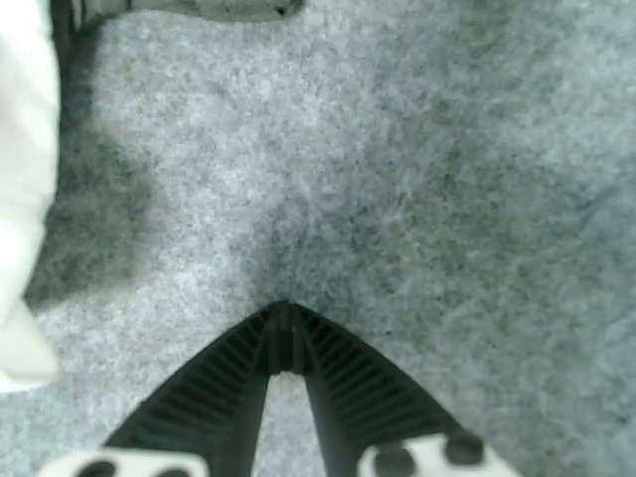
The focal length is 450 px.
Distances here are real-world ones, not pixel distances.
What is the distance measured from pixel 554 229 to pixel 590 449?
67 mm

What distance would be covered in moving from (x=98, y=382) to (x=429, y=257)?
0.093 metres

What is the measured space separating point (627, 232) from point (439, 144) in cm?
5.5

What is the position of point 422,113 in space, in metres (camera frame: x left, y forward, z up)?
(-0.026, 0.108, 0.030)

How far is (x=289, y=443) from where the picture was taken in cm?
12.5

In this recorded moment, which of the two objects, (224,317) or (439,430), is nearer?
(439,430)

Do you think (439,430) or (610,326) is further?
(610,326)

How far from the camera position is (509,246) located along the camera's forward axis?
0.116 meters

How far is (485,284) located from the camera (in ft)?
0.387

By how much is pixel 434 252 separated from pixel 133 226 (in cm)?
7.6

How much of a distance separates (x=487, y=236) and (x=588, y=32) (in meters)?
0.053

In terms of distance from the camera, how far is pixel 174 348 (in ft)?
0.389

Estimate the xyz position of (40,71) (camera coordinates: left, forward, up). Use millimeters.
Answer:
(57, 93, 35)

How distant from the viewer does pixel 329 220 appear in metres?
0.113

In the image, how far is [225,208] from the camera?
0.112 meters

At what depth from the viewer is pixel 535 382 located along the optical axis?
0.407ft

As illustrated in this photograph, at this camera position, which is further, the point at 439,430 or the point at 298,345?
the point at 298,345

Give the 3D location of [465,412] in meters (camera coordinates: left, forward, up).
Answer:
(-0.042, 0.125, -0.048)

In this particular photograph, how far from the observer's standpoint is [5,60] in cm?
8.7

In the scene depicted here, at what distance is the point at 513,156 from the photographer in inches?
4.38

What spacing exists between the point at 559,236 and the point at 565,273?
0.034ft
